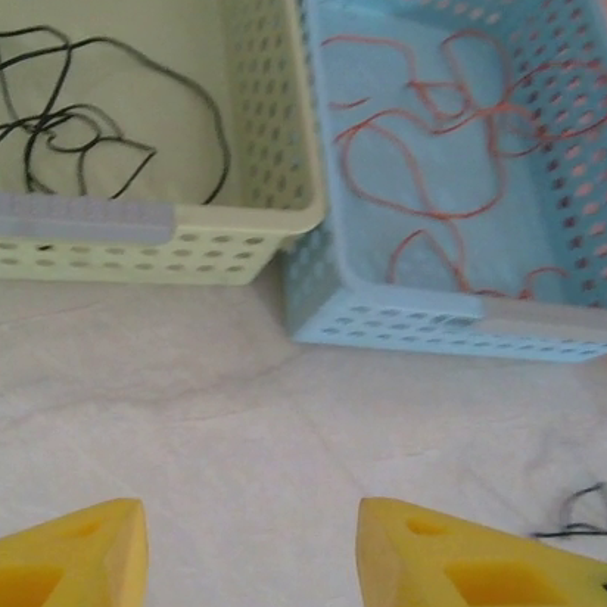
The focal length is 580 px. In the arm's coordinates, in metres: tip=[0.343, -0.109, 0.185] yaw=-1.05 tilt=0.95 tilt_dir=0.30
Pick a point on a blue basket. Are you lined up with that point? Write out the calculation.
Blue basket: at (590, 208)
Going straight down, the gripper lands at: (126, 571)
Error right in the picture ≈ 0.261 m
Error up in the picture ≈ 0.205 m
Picture right, in the arm's axes = (cos(yaw), sin(yaw)) = (cos(-1.05), sin(-1.05)) = (0.498, -0.867)
Picture up, in the arm's axes = (-sin(yaw), cos(yaw)) = (0.867, 0.498)
Move = error right * picture right + error up * picture up = 0.261 * (0.498, -0.867) + 0.205 * (0.867, 0.498) = (0.308, -0.124) m
Goal = tip + move = (0.343, -0.109) + (0.308, -0.124) = (0.651, -0.233) m
Distance to move = sqrt(0.308^2 + (-0.124)^2) = 0.332 m
Lined up (within 0.02 m)? 0.332 >= 0.02, so no
